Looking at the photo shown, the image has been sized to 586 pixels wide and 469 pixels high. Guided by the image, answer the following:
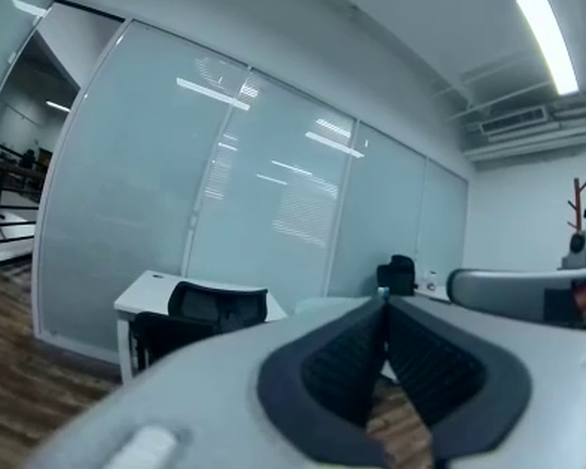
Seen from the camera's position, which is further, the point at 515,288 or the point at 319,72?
the point at 319,72

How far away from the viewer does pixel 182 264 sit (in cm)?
178.9

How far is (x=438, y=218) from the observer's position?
2.677 metres

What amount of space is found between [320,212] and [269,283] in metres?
0.784

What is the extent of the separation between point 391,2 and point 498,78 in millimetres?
1749

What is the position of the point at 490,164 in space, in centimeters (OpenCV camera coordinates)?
(327.0, -110.2, 266.8)

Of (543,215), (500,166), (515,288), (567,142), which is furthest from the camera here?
(500,166)

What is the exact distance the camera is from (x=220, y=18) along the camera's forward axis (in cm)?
160.8

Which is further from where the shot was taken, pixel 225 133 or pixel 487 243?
pixel 487 243

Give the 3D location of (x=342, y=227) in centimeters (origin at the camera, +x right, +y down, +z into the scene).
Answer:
(48.7, -6.7, 221.3)

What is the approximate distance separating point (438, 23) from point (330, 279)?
9.765 feet

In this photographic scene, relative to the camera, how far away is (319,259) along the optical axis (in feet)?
7.071

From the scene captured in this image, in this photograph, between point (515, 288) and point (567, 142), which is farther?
point (567, 142)

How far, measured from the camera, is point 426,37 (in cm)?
160.8

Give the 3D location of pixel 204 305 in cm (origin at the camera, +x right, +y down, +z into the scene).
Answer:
(-31.2, 24.8, 81.4)

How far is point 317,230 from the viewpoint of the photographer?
213.5 cm

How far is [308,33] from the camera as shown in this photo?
1.861m

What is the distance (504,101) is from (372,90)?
2.104m

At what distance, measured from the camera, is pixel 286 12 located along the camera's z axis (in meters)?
1.750

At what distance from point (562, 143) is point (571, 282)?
3.548 metres

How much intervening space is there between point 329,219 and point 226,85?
153.2cm

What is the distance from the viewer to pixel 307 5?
178.6cm

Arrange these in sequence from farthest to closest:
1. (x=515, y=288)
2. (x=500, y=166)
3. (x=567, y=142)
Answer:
1. (x=500, y=166)
2. (x=567, y=142)
3. (x=515, y=288)
